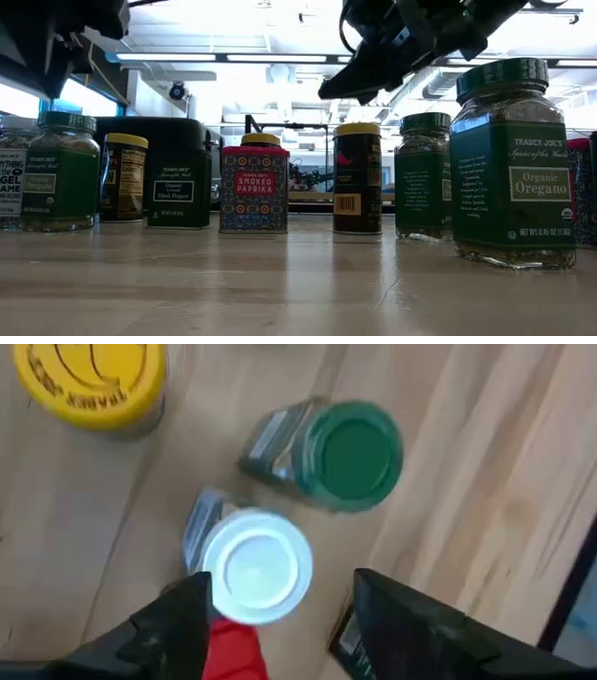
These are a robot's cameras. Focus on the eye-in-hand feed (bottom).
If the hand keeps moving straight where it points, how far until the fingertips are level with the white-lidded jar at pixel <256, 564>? Approx. 0.027 m
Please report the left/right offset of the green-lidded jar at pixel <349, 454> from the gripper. Right: 0.031 m
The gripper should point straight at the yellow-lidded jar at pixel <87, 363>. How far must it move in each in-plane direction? Left: 0.060 m / up: 0.061 m
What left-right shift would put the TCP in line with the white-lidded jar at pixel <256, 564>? Left: 0.006 m
